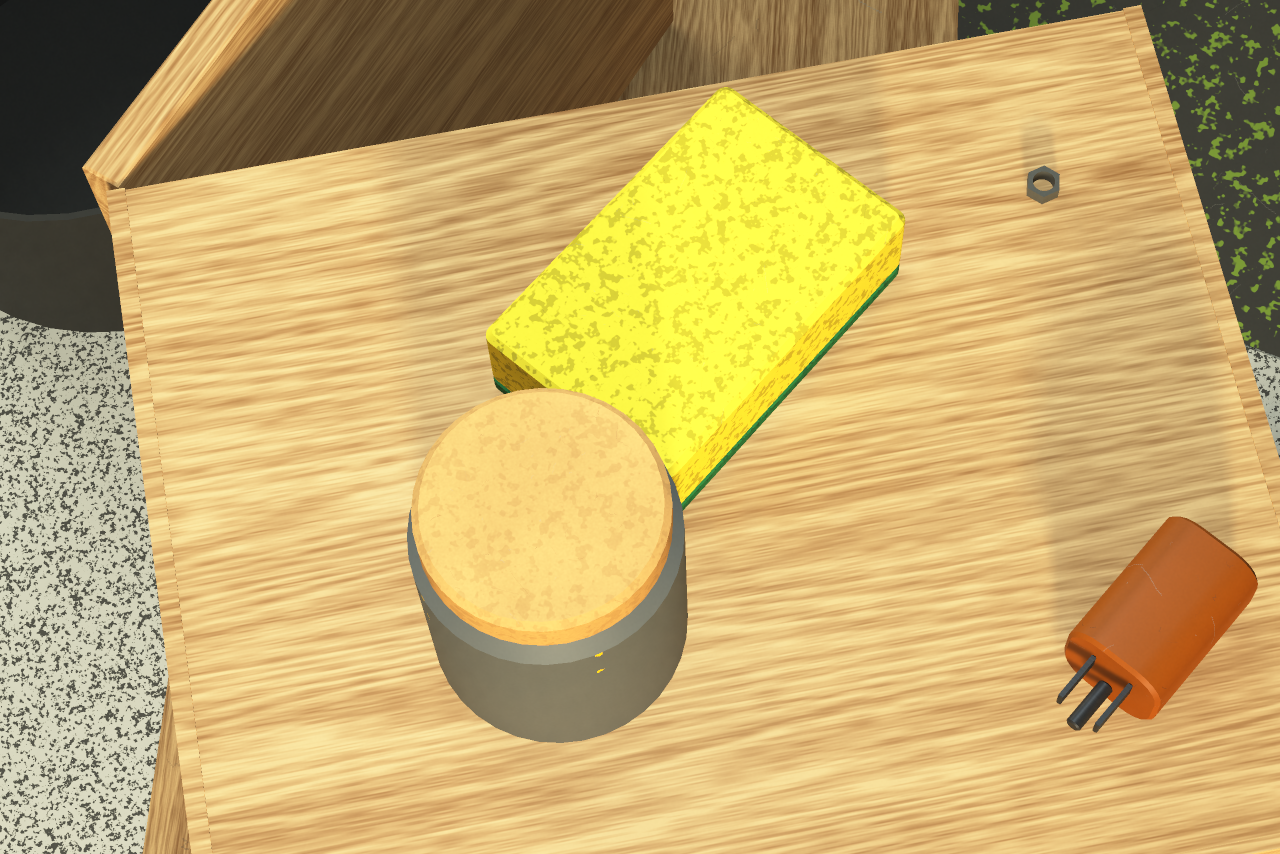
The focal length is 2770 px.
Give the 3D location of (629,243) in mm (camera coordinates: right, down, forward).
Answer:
(-3, -54, 816)

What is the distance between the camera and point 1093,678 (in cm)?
79.0

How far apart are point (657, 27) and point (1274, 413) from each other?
1.089 ft

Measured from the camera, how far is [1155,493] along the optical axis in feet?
2.690

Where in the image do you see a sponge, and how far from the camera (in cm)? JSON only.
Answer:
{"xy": [705, 287], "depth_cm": 81.0}

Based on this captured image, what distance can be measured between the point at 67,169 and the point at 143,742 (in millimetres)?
279

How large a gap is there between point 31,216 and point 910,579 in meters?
0.489

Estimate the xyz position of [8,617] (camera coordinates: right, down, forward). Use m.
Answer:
(-0.273, 0.082, 1.201)

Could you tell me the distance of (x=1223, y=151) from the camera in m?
2.187

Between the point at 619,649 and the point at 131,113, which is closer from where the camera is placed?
the point at 619,649

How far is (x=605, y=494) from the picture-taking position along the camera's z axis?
72.0 cm

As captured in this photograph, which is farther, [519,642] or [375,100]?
[375,100]

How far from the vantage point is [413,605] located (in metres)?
0.813

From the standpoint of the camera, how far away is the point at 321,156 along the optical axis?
872 millimetres

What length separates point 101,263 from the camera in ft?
3.897

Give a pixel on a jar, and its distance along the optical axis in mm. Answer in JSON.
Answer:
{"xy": [550, 564], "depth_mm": 713}

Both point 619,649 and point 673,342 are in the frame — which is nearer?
point 619,649

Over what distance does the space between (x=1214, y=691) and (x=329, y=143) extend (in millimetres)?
391

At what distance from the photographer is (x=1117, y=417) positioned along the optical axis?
830mm
